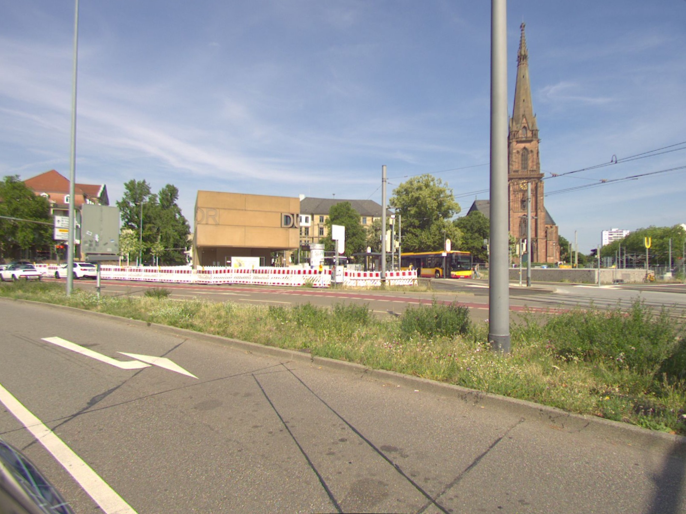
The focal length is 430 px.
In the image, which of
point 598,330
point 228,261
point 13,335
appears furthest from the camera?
point 228,261

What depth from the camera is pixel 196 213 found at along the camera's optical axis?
127ft

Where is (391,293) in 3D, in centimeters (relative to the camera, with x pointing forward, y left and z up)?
(2095, -238, -176)

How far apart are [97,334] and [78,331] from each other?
64cm

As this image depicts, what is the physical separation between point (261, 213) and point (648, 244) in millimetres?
37588

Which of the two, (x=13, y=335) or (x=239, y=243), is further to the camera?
(x=239, y=243)

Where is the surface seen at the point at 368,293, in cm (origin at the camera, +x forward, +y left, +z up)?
(2137, -128, -179)

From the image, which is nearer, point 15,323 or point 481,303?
point 15,323

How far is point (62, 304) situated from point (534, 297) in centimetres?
1975

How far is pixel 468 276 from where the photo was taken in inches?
1694

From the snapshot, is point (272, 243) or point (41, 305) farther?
point (272, 243)

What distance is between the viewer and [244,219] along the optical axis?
39.2 m

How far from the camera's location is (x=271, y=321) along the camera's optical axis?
30.8 feet

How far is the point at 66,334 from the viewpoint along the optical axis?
8.77 m

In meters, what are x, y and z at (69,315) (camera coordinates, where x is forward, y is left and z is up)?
(11.98, 7.40, -1.54)

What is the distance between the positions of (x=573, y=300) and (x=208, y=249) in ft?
106

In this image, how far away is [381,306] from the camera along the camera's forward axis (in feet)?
50.0

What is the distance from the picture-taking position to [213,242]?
1503 inches

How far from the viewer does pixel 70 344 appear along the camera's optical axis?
7783mm

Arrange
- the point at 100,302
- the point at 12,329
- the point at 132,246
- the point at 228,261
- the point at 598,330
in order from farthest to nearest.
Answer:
the point at 132,246 → the point at 228,261 → the point at 100,302 → the point at 12,329 → the point at 598,330

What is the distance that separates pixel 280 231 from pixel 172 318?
30590 mm

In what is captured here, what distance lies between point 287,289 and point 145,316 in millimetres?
13477

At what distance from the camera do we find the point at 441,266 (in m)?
44.1
